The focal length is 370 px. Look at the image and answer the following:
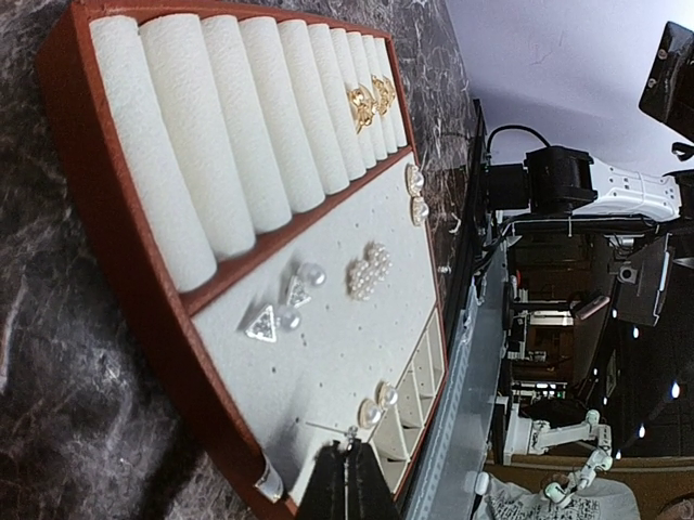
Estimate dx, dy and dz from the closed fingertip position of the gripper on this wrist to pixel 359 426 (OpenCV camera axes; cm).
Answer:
(0.5, 0.6, 3.4)

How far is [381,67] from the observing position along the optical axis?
15.5 centimetres

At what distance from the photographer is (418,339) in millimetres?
184

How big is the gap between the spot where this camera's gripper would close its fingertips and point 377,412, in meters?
0.038

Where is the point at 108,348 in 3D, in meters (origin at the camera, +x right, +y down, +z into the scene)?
(-0.052, 0.020, 0.072)

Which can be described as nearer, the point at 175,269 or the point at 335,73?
the point at 175,269

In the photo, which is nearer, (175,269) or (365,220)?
(175,269)

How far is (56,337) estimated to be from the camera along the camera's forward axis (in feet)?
0.201

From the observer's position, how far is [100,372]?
0.228 feet

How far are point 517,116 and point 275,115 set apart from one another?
0.636 meters

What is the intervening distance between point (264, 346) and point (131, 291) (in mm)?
33

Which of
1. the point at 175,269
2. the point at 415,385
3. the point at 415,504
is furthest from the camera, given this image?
the point at 415,504

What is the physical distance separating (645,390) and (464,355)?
4968mm

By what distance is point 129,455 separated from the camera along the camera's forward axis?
73 millimetres

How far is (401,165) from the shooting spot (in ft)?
0.544

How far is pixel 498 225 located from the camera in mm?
515

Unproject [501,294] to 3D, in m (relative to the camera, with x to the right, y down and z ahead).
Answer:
(0.337, 0.068, 0.716)

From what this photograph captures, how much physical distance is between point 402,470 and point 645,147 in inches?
28.38

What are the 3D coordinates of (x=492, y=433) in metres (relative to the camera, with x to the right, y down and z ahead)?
(0.358, 0.399, 0.747)

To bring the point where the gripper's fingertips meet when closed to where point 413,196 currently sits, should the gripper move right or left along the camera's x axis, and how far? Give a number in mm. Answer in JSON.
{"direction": "right", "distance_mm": 34}

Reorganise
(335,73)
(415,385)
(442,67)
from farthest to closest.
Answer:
(442,67) → (415,385) → (335,73)

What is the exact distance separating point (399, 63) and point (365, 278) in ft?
0.627

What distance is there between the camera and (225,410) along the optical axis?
74 mm

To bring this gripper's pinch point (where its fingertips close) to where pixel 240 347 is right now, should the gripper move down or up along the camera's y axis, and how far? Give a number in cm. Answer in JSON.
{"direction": "up", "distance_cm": 3.5}

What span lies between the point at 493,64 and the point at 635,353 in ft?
17.041

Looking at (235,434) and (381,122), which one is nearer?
(235,434)

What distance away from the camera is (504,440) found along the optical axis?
0.812 meters
